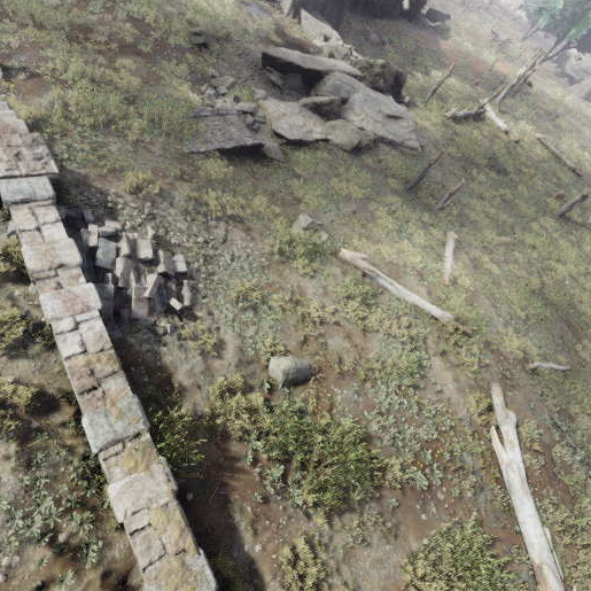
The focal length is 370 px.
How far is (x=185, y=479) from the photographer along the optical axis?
21.8ft

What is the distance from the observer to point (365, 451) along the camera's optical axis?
7.97m

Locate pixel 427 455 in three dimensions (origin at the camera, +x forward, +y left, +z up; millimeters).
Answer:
(8935, -3143, -3808)

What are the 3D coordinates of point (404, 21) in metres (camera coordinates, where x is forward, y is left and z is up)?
(42.36, -12.68, 32.04)

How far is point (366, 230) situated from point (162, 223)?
293 inches

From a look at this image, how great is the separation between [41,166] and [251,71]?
14.4m

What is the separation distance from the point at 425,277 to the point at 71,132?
12095mm

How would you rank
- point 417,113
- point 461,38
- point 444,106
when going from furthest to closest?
point 461,38 → point 444,106 → point 417,113

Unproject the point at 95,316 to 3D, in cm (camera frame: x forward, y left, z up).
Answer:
(669, 367, -38)

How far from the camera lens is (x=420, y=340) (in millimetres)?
11224

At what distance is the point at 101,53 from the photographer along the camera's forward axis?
42.9 ft

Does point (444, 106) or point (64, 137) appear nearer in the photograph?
point (64, 137)

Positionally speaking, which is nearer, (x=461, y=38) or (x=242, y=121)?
(x=242, y=121)

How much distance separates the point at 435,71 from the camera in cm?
3407

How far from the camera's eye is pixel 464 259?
1529 cm

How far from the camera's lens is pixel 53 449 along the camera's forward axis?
5849 millimetres

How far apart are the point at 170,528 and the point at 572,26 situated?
75.8 m

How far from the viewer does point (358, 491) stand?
7.91m

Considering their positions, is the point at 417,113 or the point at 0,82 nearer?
the point at 0,82

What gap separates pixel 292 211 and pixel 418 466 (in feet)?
29.0

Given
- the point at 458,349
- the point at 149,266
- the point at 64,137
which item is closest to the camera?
the point at 149,266

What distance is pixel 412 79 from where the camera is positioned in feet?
99.2

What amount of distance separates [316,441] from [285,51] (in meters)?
20.1
